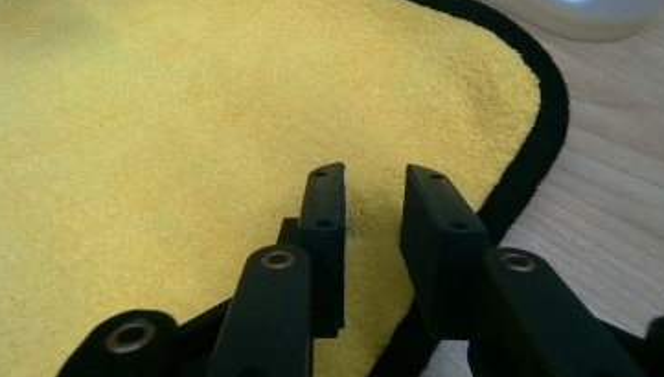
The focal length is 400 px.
**Could you estimate how far point (x=550, y=355) is from the camera, in mm? Number only.**
49

**For this image, determine the depth of point (x=648, y=238). In mm, please. Number only.**
116

**I'd like the distance from the camera to point (x=179, y=282). In mm, please. Number only.**
90

**Depth order question: does point (x=10, y=271) come after point (x=206, y=103) going away from the camera? True or false?**
False

**the depth at point (x=205, y=298), in mm? Number only.**
88

**Please report the distance between the lens and point (x=65, y=160). In mm, please. Number only.**
105

